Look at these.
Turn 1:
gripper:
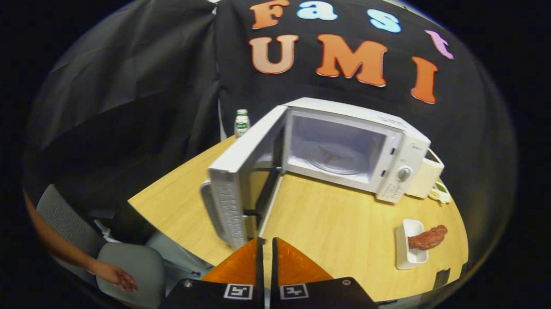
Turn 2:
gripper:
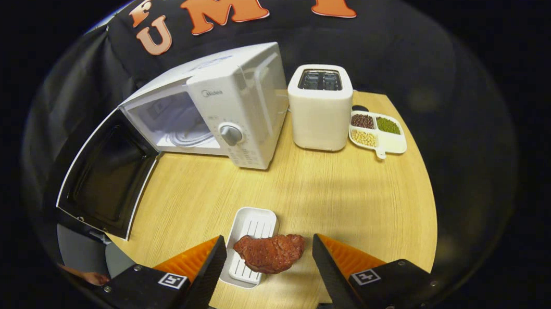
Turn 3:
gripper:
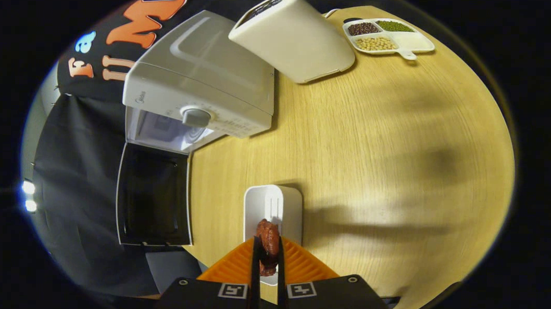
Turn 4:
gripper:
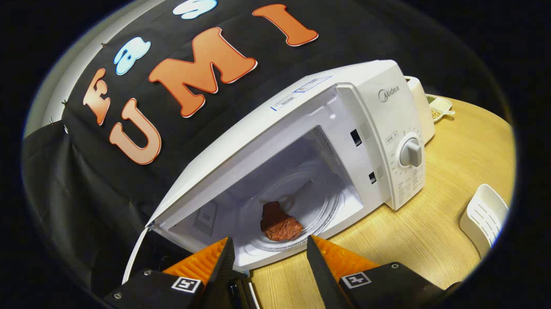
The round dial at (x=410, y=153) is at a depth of 14.9cm.
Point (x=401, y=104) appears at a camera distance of 13.0cm.
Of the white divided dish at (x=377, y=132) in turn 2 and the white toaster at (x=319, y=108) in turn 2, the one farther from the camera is the white divided dish.
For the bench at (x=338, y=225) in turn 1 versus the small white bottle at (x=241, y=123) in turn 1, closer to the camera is the bench.
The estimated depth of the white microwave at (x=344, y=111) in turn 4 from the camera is 15.1cm.
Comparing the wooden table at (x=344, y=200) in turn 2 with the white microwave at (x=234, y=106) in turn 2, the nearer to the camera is the white microwave.
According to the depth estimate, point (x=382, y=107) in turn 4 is 12.9cm from the camera.
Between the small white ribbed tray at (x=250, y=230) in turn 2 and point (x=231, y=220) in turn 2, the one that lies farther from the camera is point (x=231, y=220) in turn 2.
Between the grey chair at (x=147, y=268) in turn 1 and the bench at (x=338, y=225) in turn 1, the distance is 82.4cm.
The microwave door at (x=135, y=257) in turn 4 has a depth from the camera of 11.3cm.
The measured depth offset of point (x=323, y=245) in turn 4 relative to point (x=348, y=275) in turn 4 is 5.1cm.
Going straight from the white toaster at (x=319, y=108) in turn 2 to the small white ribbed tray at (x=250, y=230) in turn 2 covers 26.8cm.
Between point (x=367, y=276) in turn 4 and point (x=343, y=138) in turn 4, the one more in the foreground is point (x=367, y=276) in turn 4.
